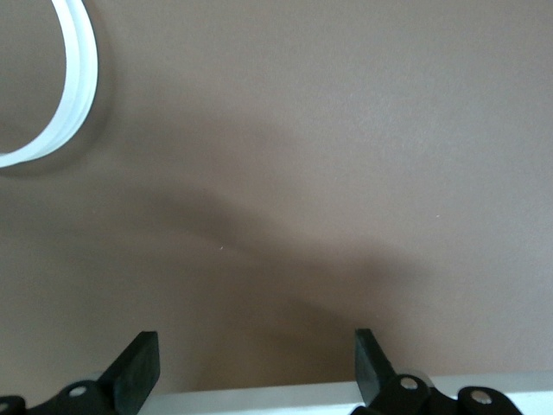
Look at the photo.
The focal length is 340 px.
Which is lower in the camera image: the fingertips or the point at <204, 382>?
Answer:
The point at <204, 382>
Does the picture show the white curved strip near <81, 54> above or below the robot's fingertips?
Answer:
Above
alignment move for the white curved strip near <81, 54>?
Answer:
0.116 m to the left and 0.158 m up
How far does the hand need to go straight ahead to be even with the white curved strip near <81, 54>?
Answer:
Around 0.061 m
